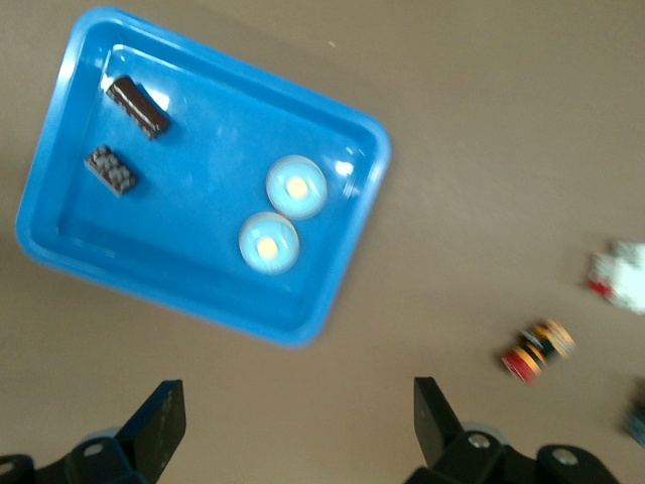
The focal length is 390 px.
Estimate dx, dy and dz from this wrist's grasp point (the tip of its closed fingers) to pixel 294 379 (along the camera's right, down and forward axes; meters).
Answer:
(-0.026, 0.106, 0.310)

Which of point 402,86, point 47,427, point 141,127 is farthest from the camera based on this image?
point 47,427

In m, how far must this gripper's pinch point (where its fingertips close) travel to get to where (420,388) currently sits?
0.05

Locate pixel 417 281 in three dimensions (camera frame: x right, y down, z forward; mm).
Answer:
(111, 46, 467)

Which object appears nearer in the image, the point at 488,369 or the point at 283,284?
the point at 283,284

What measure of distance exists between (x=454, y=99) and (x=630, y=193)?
0.824 feet

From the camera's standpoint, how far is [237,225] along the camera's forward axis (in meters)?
0.44

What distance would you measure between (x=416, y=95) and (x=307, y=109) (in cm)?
12.5

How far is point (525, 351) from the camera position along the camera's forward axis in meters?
0.47

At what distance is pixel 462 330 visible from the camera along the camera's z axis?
1.578 ft

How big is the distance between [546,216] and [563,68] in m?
0.17

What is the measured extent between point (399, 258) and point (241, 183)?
0.661 feet

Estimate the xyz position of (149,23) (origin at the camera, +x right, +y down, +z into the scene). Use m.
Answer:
(-0.169, -0.212, 0.373)

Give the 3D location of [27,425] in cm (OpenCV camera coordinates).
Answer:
(-35.2, 21.5, 45.8)

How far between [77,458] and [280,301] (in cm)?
35.6

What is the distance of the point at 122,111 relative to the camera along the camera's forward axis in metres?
0.41

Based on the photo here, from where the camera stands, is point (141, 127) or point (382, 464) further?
point (382, 464)

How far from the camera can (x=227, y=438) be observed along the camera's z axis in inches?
18.87

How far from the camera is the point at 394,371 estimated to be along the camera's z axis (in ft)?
1.58

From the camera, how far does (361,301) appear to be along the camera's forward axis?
0.47m

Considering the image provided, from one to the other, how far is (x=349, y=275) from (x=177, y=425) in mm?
329

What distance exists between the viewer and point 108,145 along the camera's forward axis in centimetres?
41.5

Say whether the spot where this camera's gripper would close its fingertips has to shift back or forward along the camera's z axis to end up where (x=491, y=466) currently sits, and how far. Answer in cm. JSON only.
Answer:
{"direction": "back", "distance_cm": 6.9}

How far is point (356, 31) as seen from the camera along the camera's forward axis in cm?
41.8

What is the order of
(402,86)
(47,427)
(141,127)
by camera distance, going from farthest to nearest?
(47,427) > (402,86) > (141,127)

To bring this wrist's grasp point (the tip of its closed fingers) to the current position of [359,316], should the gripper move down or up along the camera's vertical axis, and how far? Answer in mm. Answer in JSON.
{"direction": "down", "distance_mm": 27}

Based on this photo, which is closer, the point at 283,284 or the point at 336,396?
the point at 283,284
